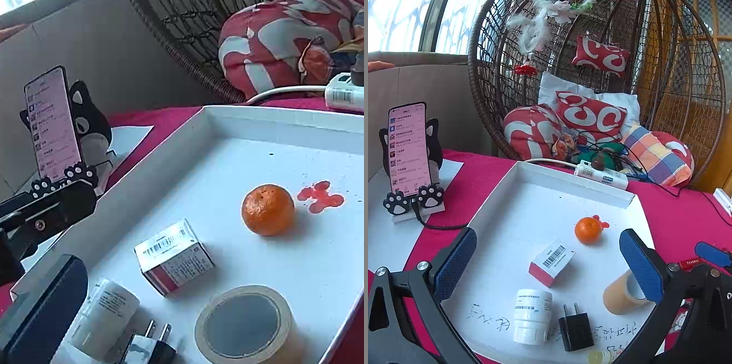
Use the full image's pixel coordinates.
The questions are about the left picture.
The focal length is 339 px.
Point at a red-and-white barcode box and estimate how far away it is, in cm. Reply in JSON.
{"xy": [174, 261], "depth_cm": 23.9}
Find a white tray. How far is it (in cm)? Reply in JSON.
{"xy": [342, 127], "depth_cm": 30.2}
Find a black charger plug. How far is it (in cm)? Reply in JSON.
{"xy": [144, 363], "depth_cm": 18.2}
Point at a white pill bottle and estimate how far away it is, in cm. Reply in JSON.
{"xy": [104, 318], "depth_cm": 20.9}
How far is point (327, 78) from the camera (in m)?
0.45
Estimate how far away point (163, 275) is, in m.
0.24
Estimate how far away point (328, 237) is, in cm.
24.3
